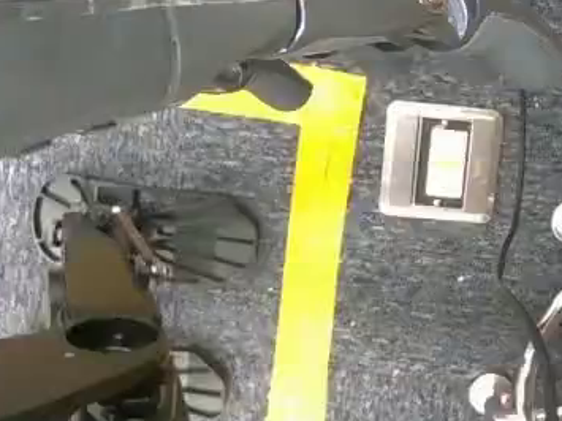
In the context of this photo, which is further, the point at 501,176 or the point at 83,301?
the point at 501,176

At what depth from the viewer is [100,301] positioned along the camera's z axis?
1.413 ft

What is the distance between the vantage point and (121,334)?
1.315ft

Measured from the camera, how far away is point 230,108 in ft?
2.41

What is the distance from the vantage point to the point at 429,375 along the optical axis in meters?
0.74

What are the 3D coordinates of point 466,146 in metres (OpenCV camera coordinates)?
(0.191, -0.066, 0.687)

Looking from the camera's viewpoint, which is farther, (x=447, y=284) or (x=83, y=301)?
(x=447, y=284)

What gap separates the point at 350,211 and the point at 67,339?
397 millimetres

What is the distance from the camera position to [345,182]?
721mm

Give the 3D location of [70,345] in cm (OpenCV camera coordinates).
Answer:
(-10.3, 6.8, 36.4)

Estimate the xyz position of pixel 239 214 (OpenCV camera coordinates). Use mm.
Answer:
(-40, 4, 745)

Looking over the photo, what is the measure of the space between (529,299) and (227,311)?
329mm

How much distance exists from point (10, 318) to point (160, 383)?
531 millimetres

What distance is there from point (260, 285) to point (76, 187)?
218 mm

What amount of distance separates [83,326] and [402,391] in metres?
0.45

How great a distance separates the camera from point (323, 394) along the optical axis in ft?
2.52

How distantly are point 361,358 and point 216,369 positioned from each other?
0.16 m

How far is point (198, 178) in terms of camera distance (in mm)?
753

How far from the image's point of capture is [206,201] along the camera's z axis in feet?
2.45

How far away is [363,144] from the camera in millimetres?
709
